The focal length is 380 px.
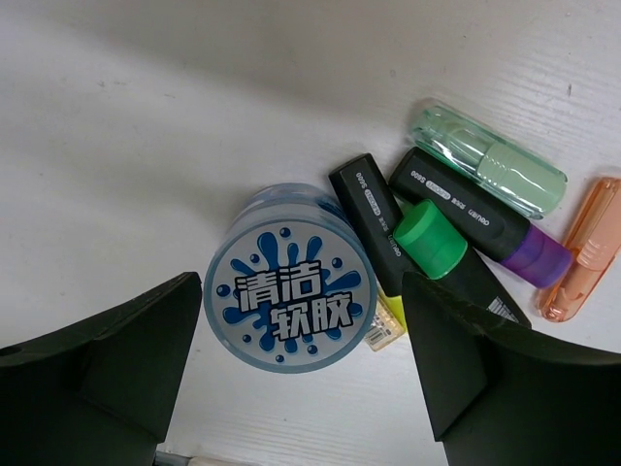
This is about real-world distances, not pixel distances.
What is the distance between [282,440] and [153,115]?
0.207 metres

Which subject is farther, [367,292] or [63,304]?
[63,304]

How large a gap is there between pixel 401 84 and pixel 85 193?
0.167 meters

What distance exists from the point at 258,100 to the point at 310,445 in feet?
0.694

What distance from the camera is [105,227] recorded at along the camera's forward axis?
198 millimetres

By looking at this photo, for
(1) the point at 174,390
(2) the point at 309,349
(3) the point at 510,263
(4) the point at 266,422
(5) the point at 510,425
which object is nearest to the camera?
(5) the point at 510,425

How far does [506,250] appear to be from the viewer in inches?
7.63

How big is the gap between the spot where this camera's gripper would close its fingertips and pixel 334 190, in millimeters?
61

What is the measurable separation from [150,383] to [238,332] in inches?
1.59

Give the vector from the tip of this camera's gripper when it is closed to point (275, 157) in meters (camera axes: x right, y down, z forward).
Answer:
(-0.013, -0.057, 0.042)

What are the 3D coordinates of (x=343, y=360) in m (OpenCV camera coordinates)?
(0.018, 0.073, 0.227)

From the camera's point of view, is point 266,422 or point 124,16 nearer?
point 124,16

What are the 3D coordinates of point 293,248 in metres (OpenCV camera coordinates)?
(-0.007, 0.003, 0.133)

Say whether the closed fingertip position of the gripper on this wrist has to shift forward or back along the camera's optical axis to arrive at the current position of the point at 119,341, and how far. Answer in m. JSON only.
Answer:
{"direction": "back", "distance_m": 0.060}

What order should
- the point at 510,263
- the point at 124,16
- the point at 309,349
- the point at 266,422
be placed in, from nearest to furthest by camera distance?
the point at 309,349
the point at 124,16
the point at 510,263
the point at 266,422

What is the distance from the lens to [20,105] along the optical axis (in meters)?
0.179

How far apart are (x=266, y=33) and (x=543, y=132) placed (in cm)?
14.7

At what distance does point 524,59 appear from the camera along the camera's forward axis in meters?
0.183

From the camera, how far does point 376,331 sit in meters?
0.208

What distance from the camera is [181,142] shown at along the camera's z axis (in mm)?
187

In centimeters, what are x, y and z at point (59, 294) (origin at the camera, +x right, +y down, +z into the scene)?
(-14.0, 3.1, 20.8)

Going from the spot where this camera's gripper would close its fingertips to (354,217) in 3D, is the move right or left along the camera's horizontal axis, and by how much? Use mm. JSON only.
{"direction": "right", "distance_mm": 27}

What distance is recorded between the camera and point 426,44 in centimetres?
17.9

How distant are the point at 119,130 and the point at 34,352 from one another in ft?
0.460

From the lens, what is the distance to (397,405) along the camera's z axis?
0.238 m

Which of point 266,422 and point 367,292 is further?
point 266,422

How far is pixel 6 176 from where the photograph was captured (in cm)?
18.9
